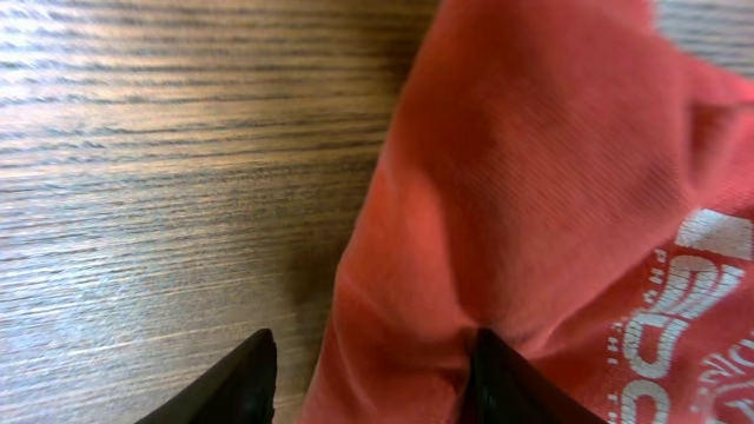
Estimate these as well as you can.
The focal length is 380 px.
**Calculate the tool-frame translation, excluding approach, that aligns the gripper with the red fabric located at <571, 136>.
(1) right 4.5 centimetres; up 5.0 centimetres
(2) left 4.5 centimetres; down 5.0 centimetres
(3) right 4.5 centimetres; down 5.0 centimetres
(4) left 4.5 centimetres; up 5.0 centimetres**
(1)

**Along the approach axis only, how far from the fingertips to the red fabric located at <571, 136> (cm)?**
1.4 centimetres

